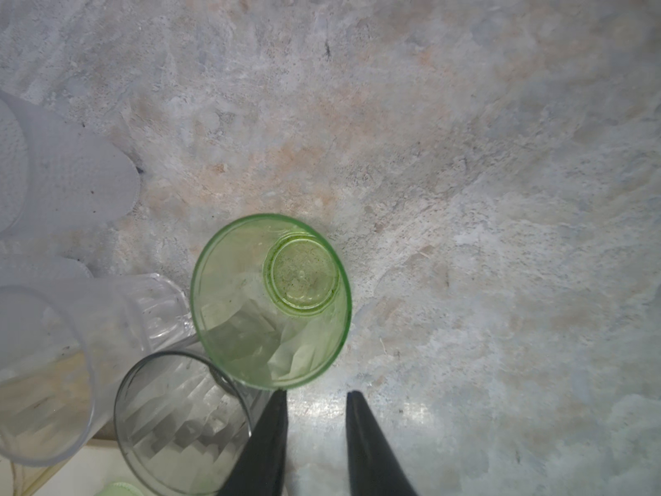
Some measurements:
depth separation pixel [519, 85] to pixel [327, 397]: 3 cm
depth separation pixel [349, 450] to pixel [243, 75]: 10 cm
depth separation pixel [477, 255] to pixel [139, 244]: 3 cm
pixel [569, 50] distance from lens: 17 cm
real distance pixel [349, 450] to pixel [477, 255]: 14 cm
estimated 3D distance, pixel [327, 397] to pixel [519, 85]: 23 cm
